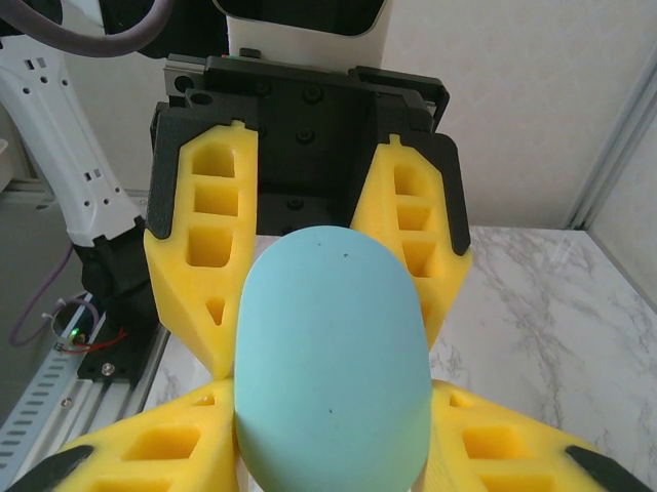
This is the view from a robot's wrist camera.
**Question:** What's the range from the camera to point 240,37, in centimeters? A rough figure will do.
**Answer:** 13 centimeters.

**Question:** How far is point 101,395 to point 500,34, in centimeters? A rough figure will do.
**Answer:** 73 centimeters.

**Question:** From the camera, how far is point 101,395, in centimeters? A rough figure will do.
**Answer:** 45 centimeters.

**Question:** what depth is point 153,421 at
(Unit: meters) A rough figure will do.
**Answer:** 0.07 meters.

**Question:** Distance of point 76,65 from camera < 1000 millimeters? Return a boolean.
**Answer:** True

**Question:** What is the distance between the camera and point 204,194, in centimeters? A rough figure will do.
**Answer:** 10 centimeters.

